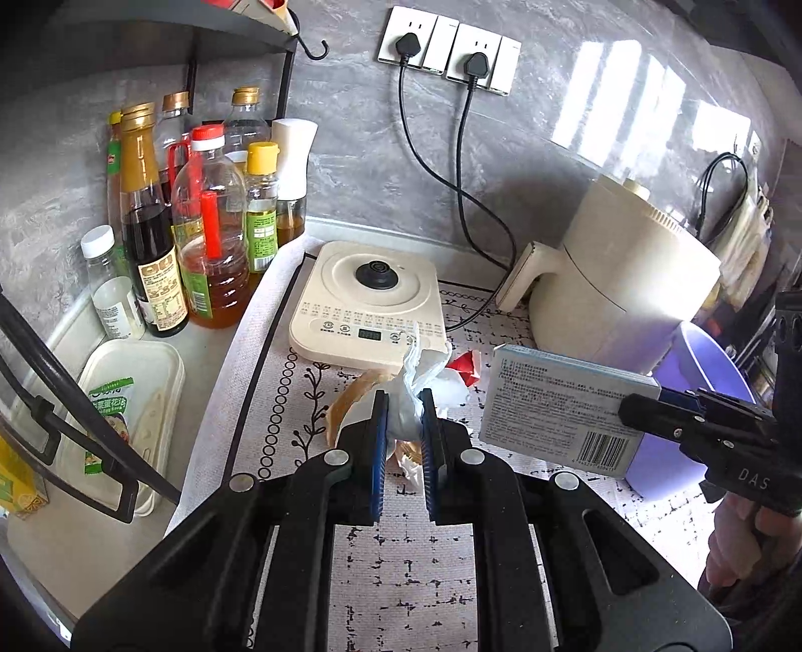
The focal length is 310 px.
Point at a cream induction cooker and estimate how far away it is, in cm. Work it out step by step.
Position in the image: (363, 300)
Edge pixels: (301, 296), (443, 321)
Apparent size = √((443 - 301)² + (321 - 296)²) = 144 px
True size ≈ 16.9 cm
Distance = focal length × true size / apparent size = 310 × 16.9 / 144 = 36.4 cm
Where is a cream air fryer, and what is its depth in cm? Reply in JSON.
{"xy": [627, 275], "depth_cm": 26.7}
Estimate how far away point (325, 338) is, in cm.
30.3
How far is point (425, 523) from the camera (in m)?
0.214
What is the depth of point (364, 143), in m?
0.371
